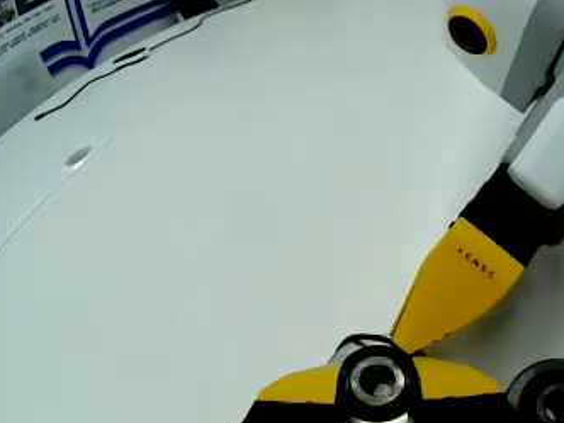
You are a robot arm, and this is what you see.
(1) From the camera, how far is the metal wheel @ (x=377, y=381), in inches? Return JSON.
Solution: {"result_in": 4.7}
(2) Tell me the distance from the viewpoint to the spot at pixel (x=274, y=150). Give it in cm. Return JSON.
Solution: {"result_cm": 28.6}
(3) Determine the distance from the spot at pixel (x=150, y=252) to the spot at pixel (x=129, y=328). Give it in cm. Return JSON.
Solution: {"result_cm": 5.8}
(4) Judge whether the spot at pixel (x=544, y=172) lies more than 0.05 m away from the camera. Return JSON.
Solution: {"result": true}
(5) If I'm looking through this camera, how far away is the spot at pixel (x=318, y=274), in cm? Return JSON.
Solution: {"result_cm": 18.5}
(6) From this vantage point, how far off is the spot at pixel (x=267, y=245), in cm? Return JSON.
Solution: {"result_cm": 21.0}
